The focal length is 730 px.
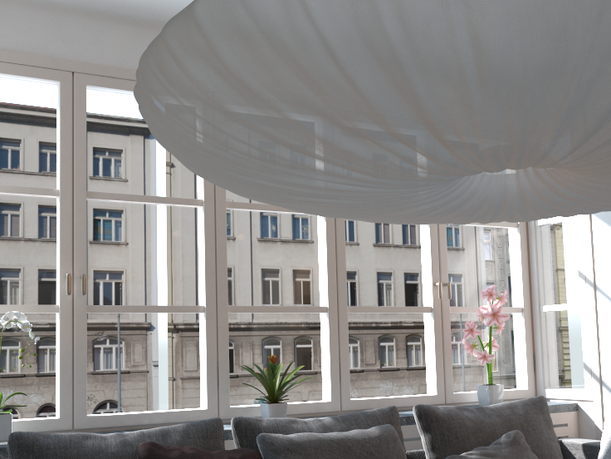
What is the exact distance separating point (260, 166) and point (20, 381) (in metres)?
58.1

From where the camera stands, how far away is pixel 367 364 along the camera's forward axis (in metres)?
51.9

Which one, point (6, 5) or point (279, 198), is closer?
point (279, 198)

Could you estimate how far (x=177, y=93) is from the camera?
1.20 m

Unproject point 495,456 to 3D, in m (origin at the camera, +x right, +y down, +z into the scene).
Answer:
(0.85, 1.02, 3.23)

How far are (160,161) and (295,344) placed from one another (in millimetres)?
26820

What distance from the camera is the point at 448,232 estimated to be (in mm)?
53192

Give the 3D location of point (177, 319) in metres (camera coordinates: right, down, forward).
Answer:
(-9.46, 6.65, 53.77)

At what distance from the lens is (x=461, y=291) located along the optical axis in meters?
52.2

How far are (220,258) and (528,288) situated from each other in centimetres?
203

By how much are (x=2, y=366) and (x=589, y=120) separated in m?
58.9

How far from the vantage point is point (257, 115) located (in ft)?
3.79

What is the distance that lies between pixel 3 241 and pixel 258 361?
850 inches

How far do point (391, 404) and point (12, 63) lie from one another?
255 cm

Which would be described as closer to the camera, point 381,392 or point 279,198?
point 279,198

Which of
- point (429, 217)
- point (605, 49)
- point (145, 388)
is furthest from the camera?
point (145, 388)

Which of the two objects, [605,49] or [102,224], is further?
[102,224]

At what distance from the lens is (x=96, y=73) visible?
3.53 m

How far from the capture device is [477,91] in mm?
1004

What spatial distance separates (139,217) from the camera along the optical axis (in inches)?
2249

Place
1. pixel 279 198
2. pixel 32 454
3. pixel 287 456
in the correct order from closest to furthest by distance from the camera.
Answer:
1. pixel 279 198
2. pixel 32 454
3. pixel 287 456

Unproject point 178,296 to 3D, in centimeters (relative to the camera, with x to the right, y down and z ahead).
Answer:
(-943, 495, 5409)

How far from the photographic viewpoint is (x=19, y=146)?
56881 millimetres
